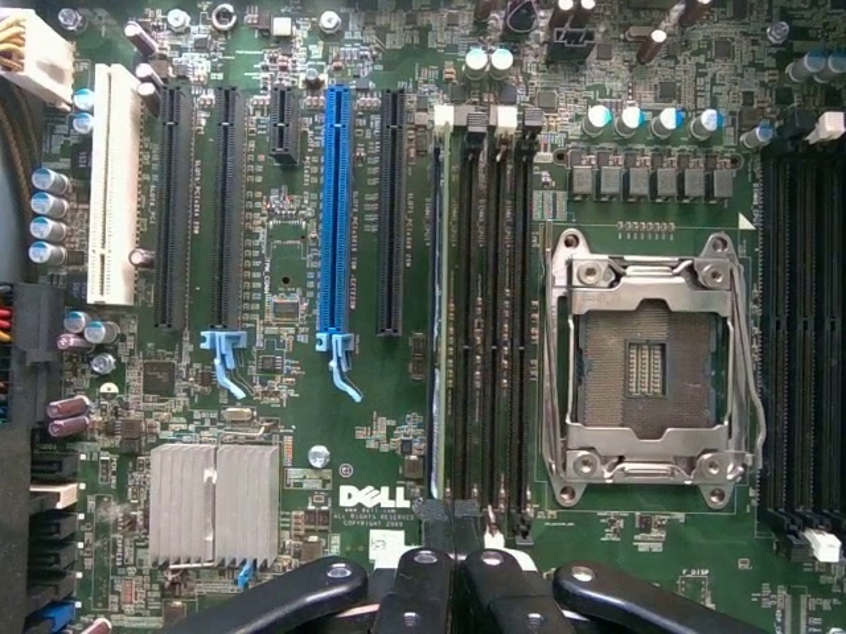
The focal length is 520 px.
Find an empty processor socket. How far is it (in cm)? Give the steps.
Position in the image: (652, 367)
Opposite edges: (646, 483), (652, 261)
Apparent span = sqrt((652 - 646)^2 + (483 - 261)^2) = 222 px
True span ≈ 8.2 cm
Depth = focal length * true span / apparent span = 520 * 8.2 / 222 = 19.2 cm
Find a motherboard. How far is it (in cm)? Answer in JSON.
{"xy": [290, 437], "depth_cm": 19.5}
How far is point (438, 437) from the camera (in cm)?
19.0
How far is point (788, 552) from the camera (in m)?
0.181
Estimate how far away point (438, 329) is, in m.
0.192
